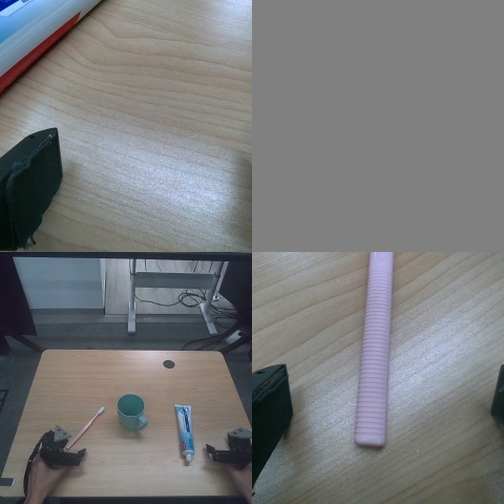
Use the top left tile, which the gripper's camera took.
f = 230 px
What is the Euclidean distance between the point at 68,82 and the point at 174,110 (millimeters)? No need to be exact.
Taking depth into account, the point at 68,82 and the point at 174,110 are 60 millimetres apart.
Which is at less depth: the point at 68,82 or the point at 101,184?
For the point at 68,82 versus the point at 101,184, closer to the camera is the point at 101,184.
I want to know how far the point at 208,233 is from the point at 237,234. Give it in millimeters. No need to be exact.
A string stretched from the point at 208,233 to the point at 237,234 would measure 12 millimetres.
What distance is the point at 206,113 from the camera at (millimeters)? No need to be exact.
In camera coordinates, the point at 206,113 has a depth of 113 millimetres.
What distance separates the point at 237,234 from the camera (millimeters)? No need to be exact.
Measured from the camera, the point at 237,234 is 88 millimetres away.
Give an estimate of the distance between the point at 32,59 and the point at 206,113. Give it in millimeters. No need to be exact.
The real-world distance between the point at 32,59 and the point at 206,113 is approximately 96 millimetres.
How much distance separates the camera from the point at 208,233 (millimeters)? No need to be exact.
The distance between the camera and the point at 208,233 comes out to 89 millimetres.
